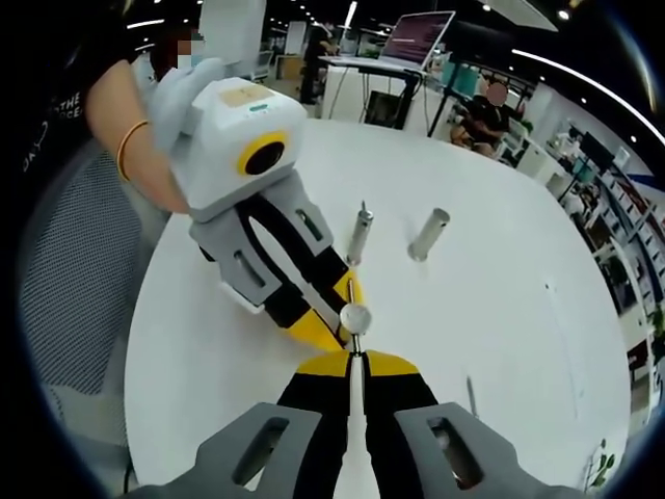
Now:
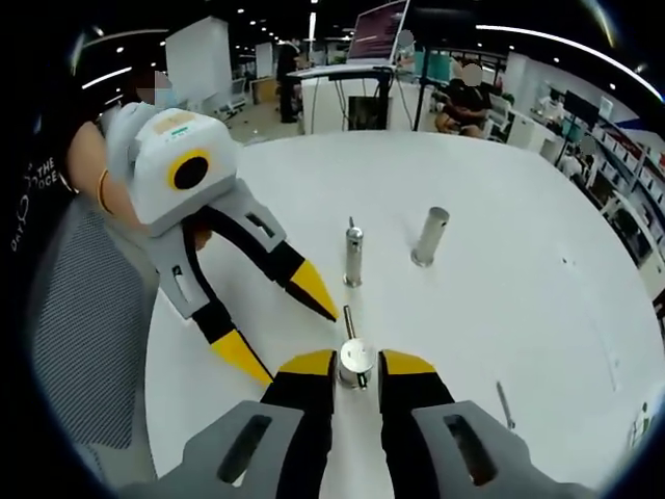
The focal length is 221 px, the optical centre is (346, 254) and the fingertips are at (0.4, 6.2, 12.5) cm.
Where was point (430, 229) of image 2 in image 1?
[430, 227]
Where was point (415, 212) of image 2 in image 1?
[418, 211]
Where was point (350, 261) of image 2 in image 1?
[355, 241]
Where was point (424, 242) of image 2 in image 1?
[422, 238]
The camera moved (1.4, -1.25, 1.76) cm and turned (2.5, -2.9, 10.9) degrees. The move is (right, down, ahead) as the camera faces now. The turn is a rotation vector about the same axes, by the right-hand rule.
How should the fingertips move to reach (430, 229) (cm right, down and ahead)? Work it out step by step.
Match in image 1: (430, 227)
Lens distortion: too large to triangulate
Depth by eye ≈ 19.0 cm
Right of the camera ≈ 7.7 cm
Down from the camera ≈ -2.2 cm
Offset = (right, down, depth) - fingertips = (7.7, -2.2, 19.0) - (0.4, 6.2, 12.5) = (7.3, -8.4, 6.5) cm
Between the fingers? no
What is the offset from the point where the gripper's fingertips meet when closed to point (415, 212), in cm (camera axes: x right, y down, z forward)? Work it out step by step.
Match in image 1: (418, 211)
Lens distortion: small
With the camera's turn undone = (418, 211) rotated by (-2.5, 2.9, -10.9) degrees = (421, 206)
Parallax in x = 421 - 415 = 6 px, too small to triangulate
Depth by eye ≈ 28.1 cm
Right of the camera ≈ 9.2 cm
Down from the camera ≈ -5.6 cm
Offset = (right, down, depth) - fingertips = (9.2, -5.6, 28.1) - (0.4, 6.2, 12.5) = (8.8, -11.8, 15.6) cm
Between the fingers? no
